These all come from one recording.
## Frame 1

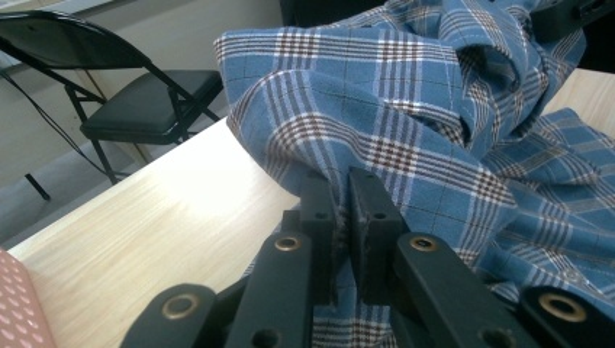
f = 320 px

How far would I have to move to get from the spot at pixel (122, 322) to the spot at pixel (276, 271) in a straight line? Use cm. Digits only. 25.2
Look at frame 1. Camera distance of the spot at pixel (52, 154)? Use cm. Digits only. 125.2
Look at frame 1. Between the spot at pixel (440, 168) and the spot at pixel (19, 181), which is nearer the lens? spot at pixel (440, 168)
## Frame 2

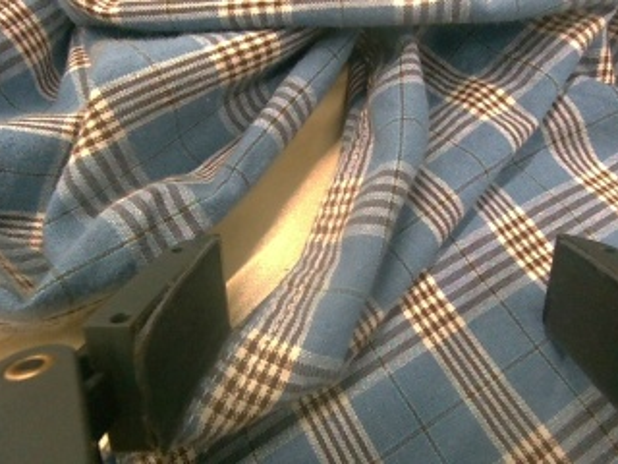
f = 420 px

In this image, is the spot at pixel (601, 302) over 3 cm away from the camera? yes
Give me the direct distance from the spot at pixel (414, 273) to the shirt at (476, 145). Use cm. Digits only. 3.9
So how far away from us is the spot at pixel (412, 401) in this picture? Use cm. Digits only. 9.2
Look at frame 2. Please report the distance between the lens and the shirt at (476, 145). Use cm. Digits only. 11.1
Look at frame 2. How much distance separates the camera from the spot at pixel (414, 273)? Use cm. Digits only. 10.4
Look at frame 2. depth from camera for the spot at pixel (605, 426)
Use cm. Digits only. 8.6
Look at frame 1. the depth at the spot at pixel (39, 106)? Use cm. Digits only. 114.0
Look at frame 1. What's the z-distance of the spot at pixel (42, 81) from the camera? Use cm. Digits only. 111.5
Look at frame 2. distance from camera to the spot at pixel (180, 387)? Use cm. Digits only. 7.5
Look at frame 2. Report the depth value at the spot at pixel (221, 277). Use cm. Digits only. 9.0
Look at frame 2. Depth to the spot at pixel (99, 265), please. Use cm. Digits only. 8.9
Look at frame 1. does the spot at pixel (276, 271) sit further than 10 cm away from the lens no
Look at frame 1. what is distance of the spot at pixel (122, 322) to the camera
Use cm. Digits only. 24.8
